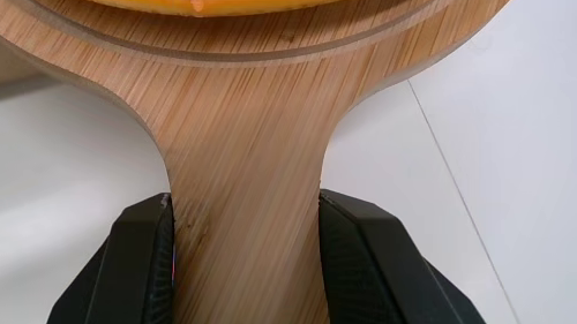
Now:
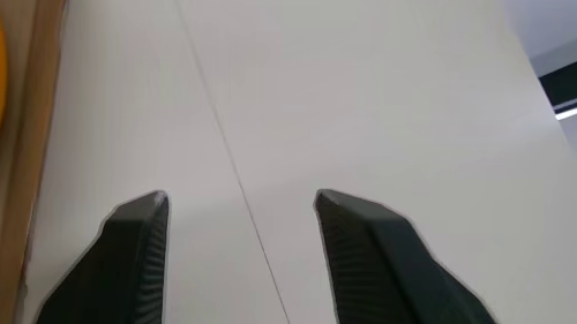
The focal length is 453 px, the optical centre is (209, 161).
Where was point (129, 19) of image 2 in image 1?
out of view
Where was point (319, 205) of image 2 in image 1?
on the gripper
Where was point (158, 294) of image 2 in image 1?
on the gripper
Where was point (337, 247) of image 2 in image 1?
on the gripper
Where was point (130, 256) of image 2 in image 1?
on the gripper
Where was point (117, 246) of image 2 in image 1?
on the gripper
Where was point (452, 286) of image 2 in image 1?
on the gripper
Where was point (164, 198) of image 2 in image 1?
on the gripper
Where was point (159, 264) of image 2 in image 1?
on the gripper
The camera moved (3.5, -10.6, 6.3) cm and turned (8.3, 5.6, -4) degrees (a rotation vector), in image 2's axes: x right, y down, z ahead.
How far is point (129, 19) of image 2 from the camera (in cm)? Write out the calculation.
In image 1: out of view, so can't triangulate
Depth ≈ 21.6 cm
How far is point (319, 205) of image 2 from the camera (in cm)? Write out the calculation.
In image 1: it moves with the camera, so can't triangulate
Depth ≈ 9.6 cm
